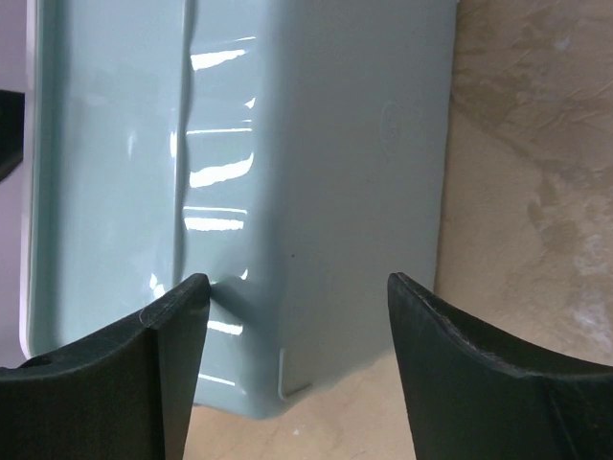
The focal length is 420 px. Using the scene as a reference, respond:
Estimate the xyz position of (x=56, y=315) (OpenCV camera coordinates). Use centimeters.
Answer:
(-12.9, 4.4, 21.1)

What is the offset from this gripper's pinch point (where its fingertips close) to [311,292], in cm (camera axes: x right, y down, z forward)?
(0.5, 0.8, 1.8)

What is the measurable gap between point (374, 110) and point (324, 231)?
2.65 inches

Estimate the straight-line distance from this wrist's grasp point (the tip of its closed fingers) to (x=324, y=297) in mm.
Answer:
30

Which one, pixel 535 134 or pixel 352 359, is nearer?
pixel 352 359

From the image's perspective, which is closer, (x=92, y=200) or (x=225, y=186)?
(x=225, y=186)

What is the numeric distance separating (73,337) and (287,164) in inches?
5.72

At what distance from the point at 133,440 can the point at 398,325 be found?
8.1 cm

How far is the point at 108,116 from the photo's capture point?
18.8cm

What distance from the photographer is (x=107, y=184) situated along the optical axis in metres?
0.19

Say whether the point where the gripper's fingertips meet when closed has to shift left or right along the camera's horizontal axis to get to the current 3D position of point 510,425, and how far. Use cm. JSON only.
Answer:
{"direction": "right", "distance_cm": 3.3}

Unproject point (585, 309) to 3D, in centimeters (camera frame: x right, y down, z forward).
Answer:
(14.2, 4.0, 21.0)

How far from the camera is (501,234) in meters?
0.24

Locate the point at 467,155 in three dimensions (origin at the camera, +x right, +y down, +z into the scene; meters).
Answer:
(0.100, -0.046, 0.258)

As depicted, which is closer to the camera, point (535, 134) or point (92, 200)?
point (92, 200)

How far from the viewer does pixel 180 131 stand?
0.17 m

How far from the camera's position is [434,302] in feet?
0.36

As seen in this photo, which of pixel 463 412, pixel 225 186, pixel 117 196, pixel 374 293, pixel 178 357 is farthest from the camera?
pixel 374 293

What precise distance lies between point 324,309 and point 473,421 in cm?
10.4

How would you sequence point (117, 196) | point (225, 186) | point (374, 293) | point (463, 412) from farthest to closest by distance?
1. point (374, 293)
2. point (117, 196)
3. point (225, 186)
4. point (463, 412)

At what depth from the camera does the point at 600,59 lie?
8.17 inches

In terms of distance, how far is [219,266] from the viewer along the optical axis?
15.6cm

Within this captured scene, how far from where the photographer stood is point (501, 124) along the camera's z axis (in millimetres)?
243

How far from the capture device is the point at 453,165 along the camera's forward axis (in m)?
0.27

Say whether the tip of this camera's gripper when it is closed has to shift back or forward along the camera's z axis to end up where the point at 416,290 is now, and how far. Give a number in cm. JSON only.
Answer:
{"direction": "back", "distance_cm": 3.0}

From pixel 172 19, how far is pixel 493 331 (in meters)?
0.16
